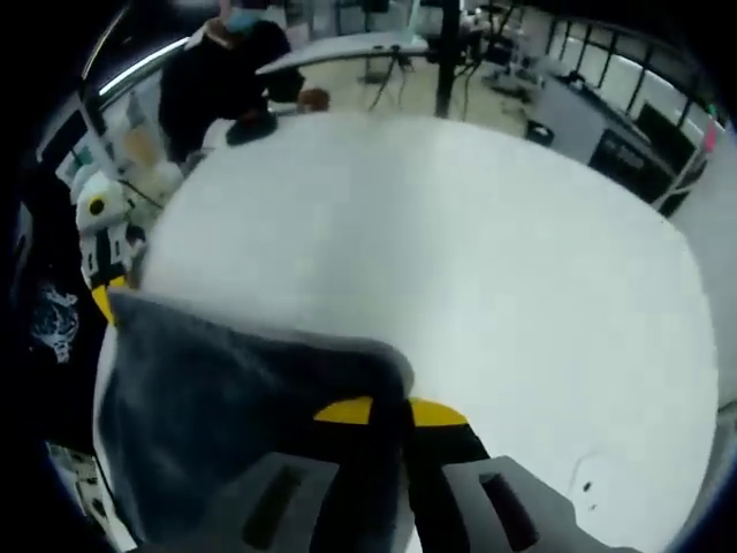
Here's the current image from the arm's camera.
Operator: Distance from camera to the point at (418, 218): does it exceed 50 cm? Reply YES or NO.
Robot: NO
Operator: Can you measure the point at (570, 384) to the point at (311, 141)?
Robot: 41.0 cm
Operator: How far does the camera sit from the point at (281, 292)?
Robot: 18.5 cm
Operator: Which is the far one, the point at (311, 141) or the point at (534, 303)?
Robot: The point at (311, 141)
